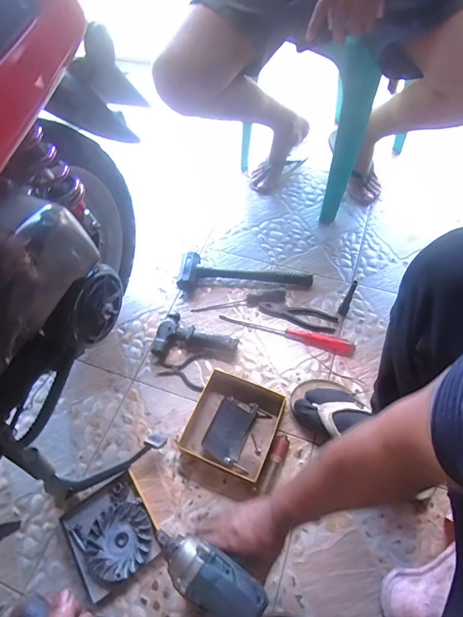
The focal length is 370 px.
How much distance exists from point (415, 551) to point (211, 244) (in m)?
0.800

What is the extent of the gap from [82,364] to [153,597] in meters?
0.473

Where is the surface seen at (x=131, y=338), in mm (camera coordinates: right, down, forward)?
(-238, 73, 873)

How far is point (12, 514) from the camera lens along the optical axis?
688 mm

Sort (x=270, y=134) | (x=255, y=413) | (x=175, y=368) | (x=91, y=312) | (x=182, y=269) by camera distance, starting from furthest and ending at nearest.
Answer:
(x=270, y=134) > (x=182, y=269) > (x=175, y=368) > (x=255, y=413) > (x=91, y=312)

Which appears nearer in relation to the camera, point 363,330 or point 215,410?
point 215,410

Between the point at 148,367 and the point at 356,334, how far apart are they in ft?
1.579

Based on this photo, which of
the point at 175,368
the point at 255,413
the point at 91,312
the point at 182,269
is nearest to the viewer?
the point at 91,312

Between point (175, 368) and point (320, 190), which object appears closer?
point (175, 368)

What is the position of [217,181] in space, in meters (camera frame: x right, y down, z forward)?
(-0.050, -0.437, 1.260)

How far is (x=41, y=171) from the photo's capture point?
1.620 ft

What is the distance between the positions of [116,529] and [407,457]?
542mm

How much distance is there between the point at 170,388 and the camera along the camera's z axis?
0.798 metres

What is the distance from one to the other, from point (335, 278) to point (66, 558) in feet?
2.660

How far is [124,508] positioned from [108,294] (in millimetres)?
399

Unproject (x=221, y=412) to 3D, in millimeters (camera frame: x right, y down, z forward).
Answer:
(-20, 209, 732)

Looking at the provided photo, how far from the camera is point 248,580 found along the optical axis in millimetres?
431

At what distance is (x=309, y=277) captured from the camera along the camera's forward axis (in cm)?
94.0

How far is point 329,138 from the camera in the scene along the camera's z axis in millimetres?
1112

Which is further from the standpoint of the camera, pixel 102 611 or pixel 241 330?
pixel 241 330

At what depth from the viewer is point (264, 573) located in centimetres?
47.7

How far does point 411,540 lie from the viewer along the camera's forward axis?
2.032ft

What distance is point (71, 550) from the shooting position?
645 millimetres
